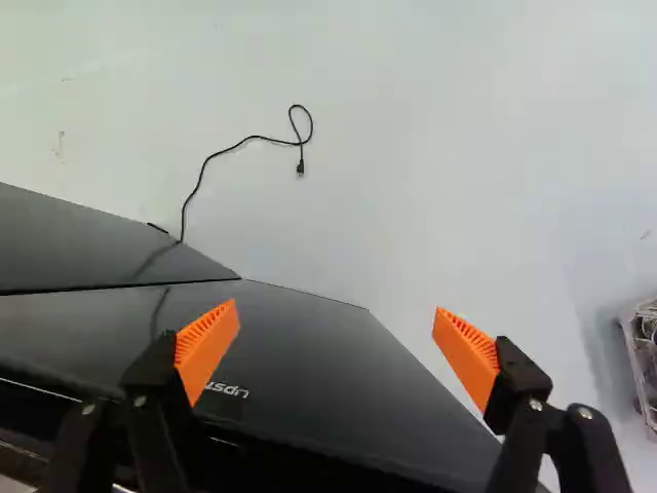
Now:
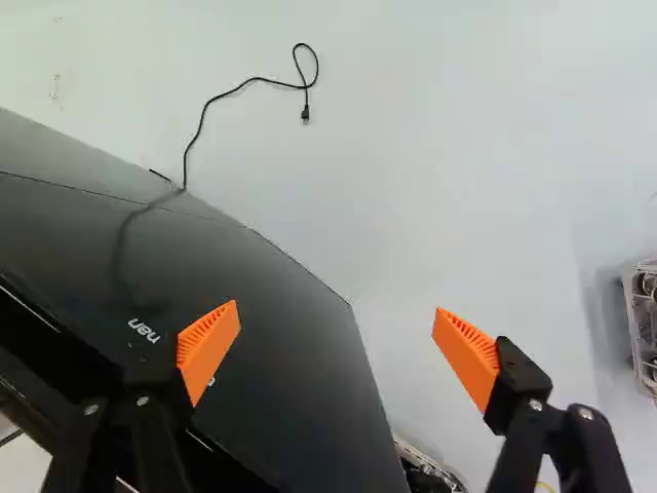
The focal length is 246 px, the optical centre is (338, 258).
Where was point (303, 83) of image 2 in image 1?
[298, 140]
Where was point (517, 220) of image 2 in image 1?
[511, 264]
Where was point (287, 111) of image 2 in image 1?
[283, 165]
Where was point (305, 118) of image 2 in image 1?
[300, 172]
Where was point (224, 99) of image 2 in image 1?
[223, 155]
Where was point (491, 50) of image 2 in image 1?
[473, 107]
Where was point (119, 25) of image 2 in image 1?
[124, 87]
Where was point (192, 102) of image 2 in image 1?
[192, 158]
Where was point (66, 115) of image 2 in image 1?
[68, 170]
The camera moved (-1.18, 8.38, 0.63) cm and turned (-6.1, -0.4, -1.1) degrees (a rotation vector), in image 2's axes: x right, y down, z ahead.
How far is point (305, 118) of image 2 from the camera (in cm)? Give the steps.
Match in image 1: (300, 172)
Lens distortion: small
Without the rotation = (300, 172) rotated by (6.1, 0.4, 1.1) degrees = (302, 141)
Disparity in y = 141 - 118 = 23 px
Pixels from centre = 141 - 258 = -117 px
Depth = (focal length * move down - pixels from centre * move ahead) / disparity = (246 * 8.38 - (-117) * 0.63) / 23 = (2061.48 - (-73.71)) / 23 = 2135.19 / 23 = 92.8 cm
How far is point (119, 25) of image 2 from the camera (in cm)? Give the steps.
Match in image 1: (124, 87)
Lens distortion: too large to triangulate
Depth by eye: about 88.4 cm
